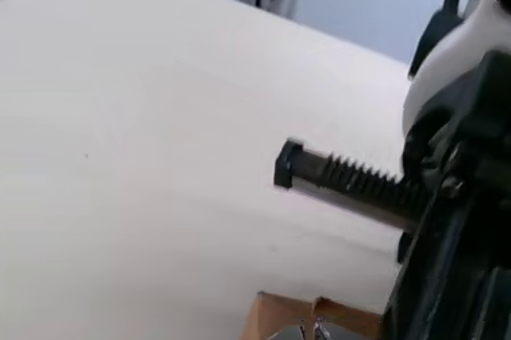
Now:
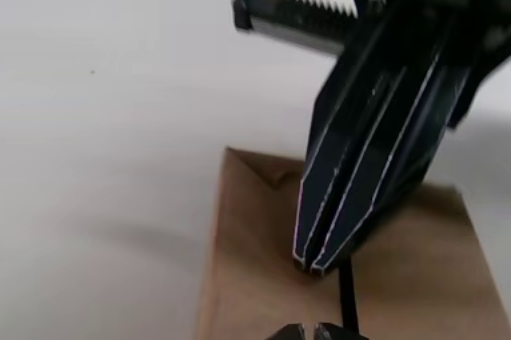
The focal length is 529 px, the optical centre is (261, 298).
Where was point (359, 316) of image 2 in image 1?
out of view
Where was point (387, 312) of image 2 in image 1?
out of view
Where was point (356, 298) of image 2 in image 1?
out of view
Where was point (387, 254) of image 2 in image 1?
out of view
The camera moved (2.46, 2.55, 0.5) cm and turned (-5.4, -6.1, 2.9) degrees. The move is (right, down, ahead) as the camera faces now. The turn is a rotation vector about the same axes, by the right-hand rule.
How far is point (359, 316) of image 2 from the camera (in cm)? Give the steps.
Same point in image 1: out of view, so can't triangulate
Estimated depth ≈ 10.9 cm
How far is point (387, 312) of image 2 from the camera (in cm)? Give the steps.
Same point in image 1: out of view, so can't triangulate
Estimated depth ≈ 11.1 cm
